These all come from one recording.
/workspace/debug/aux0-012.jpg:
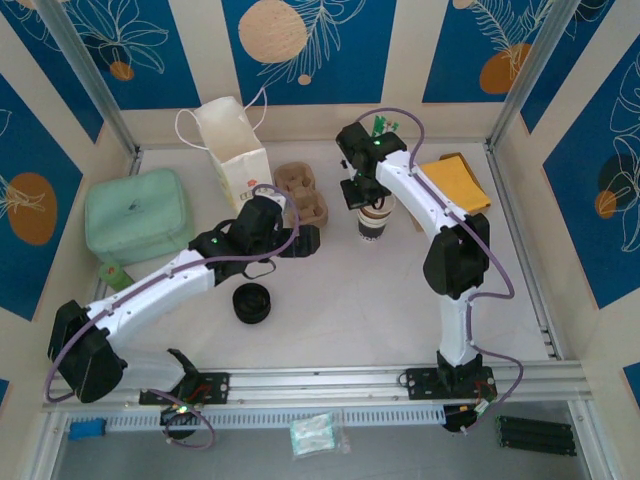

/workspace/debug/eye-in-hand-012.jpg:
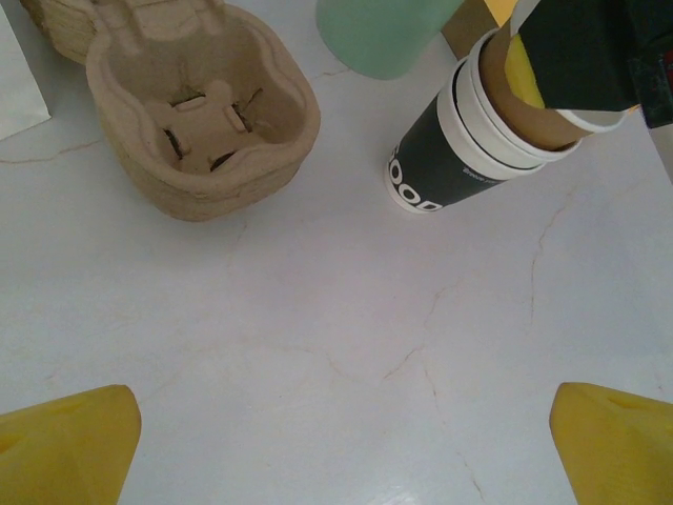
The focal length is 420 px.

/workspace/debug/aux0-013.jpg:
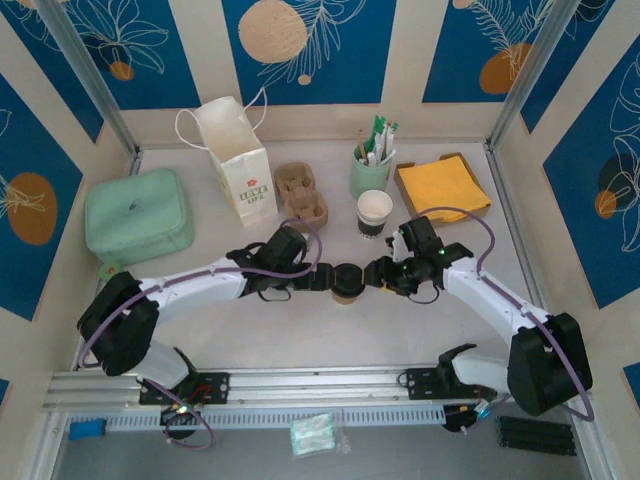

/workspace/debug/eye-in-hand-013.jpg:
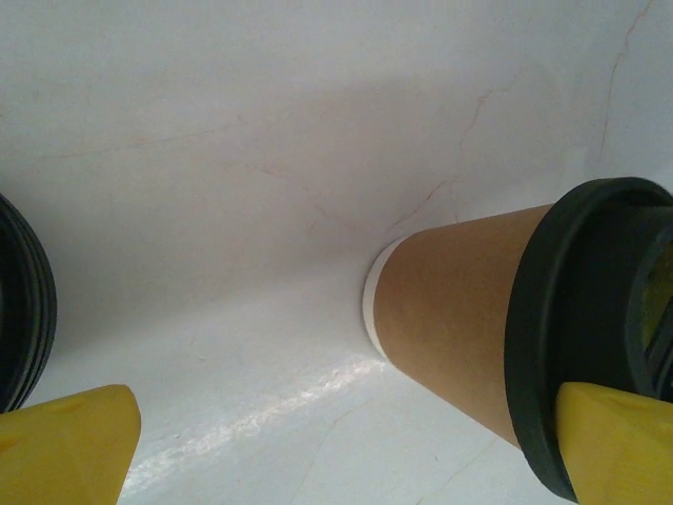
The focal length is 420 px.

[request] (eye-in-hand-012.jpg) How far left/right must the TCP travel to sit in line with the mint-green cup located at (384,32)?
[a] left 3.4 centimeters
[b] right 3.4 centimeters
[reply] [b]
